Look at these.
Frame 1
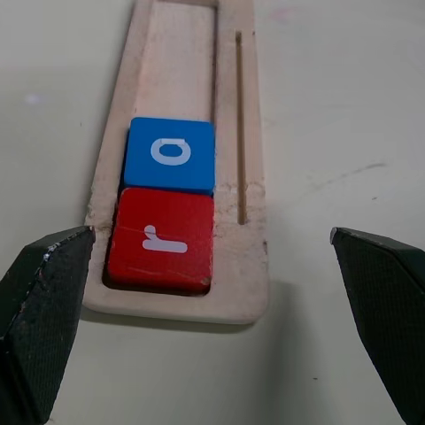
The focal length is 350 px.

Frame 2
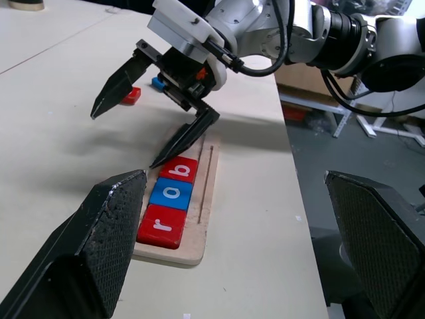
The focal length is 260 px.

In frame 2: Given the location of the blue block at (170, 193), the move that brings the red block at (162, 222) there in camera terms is 0.2 cm right, 2.1 cm up and 2.5 cm forward.
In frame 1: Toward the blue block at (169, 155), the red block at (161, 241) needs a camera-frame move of 0.2 cm right, 2.9 cm up and 1.5 cm forward.
